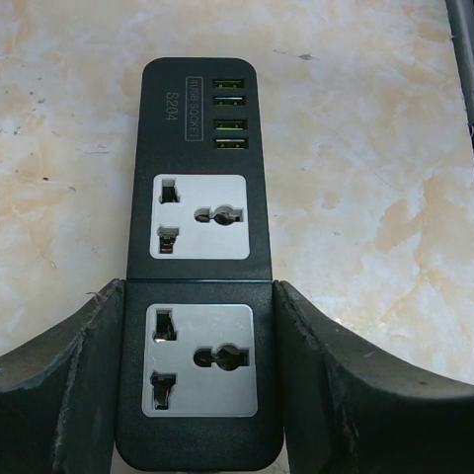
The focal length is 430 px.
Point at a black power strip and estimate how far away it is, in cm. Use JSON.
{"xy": [200, 261], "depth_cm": 14.3}
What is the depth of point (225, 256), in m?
0.144
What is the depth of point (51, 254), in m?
0.175
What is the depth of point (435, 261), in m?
0.183
